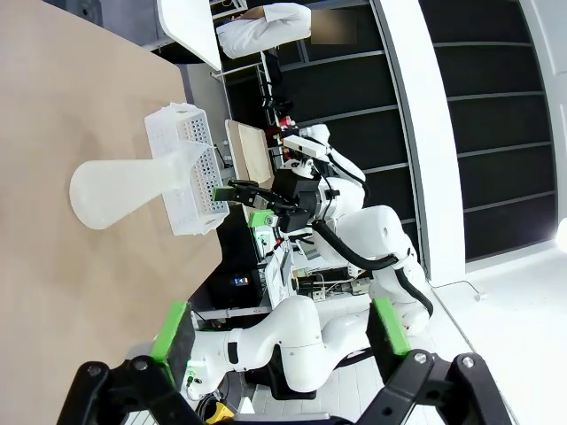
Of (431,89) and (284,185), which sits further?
(431,89)

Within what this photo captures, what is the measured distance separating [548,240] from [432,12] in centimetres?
418.8

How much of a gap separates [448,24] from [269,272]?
4413 mm

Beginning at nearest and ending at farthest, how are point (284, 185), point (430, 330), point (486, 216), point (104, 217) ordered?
point (104, 217), point (284, 185), point (430, 330), point (486, 216)

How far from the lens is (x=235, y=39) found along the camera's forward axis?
6.925ft

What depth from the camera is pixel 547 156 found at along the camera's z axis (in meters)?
3.87

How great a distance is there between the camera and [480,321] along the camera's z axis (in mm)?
3236

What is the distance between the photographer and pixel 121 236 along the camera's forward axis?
0.49 metres

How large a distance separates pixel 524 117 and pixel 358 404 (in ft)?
15.24

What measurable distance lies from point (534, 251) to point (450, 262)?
167.5 centimetres

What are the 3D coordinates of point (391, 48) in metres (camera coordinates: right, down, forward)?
(1.528, -2.390, 3.896)

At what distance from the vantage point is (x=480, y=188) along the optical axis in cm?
416.7

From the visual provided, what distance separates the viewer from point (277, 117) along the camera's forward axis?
378.5cm

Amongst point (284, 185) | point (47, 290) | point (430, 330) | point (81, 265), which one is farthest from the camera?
point (430, 330)

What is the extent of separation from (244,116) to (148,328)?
14.615 ft

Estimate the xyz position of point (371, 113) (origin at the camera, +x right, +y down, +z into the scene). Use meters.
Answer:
(1.292, -1.514, 4.363)

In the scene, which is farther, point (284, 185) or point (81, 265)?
point (284, 185)

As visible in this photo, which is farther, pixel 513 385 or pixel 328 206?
pixel 513 385

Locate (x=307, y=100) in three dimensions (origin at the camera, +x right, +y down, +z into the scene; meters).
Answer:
(0.372, -1.721, 4.468)

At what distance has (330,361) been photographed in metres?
0.70

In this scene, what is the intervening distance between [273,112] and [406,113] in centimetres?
187.3

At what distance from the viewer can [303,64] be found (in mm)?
4334

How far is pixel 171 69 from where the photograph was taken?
79.4cm
